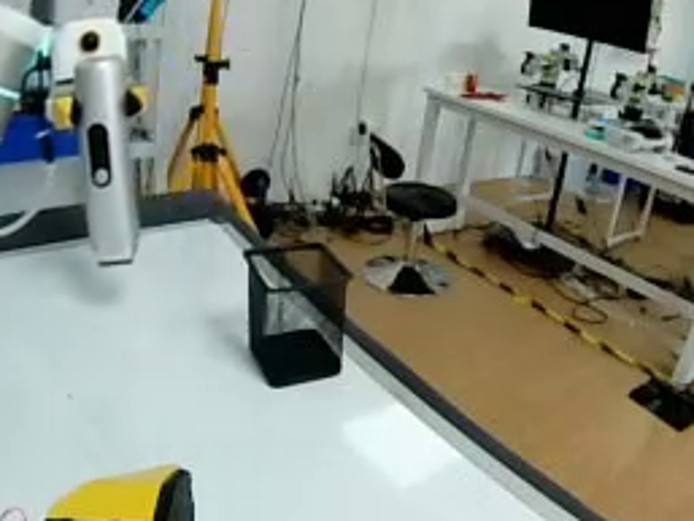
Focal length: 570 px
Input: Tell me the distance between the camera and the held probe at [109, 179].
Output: 48.5 centimeters from the camera.
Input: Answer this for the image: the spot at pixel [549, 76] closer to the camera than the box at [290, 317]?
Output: Nope
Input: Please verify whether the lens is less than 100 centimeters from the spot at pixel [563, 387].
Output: Nope
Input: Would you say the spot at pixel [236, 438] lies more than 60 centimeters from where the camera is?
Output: Nope
